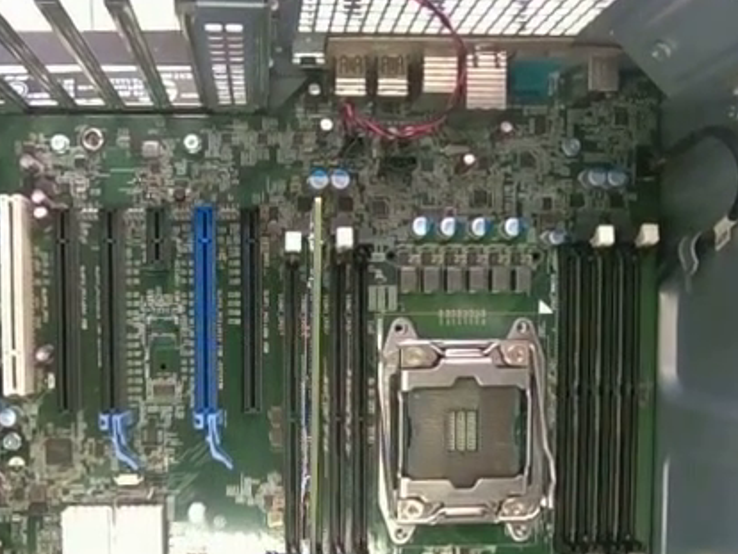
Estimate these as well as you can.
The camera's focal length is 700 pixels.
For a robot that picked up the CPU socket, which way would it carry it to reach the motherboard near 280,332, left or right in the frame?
Left.
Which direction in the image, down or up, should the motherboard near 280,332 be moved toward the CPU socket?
Down.
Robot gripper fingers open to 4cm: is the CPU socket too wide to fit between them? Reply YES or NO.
YES.
